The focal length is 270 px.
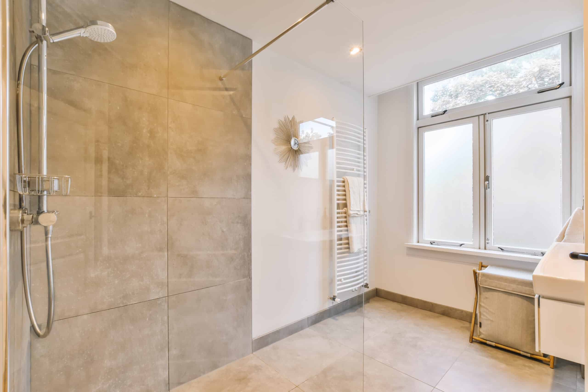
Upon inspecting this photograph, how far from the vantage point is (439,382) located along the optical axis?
1.71 metres

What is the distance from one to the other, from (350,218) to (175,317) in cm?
124

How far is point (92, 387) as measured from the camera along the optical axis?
136cm

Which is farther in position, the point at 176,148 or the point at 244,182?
the point at 244,182

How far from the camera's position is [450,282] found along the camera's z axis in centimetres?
267

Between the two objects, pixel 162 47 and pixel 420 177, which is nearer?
pixel 162 47

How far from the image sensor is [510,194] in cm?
239

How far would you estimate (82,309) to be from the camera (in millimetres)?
1335

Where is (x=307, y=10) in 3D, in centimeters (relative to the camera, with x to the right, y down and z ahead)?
(8, -115, 170)

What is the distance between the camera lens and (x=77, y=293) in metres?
1.32

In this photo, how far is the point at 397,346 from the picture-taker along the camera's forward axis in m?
2.12

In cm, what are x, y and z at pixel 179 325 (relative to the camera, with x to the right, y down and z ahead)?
(-69, 79, 165)

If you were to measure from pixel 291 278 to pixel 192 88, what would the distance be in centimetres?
142

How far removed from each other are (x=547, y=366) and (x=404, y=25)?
8.24 ft

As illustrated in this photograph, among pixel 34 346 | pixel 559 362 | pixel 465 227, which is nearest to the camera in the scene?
pixel 34 346

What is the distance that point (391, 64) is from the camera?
2.38m

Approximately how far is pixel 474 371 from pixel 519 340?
0.46 metres

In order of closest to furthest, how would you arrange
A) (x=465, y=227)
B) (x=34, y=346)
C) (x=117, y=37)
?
1. (x=34, y=346)
2. (x=117, y=37)
3. (x=465, y=227)

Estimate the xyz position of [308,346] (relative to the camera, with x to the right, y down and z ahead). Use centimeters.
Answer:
(9, 97, 175)

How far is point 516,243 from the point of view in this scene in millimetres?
2352

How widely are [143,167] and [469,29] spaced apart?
2294 mm

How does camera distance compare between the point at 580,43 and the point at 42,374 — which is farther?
the point at 580,43

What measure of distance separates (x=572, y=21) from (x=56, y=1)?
2942mm
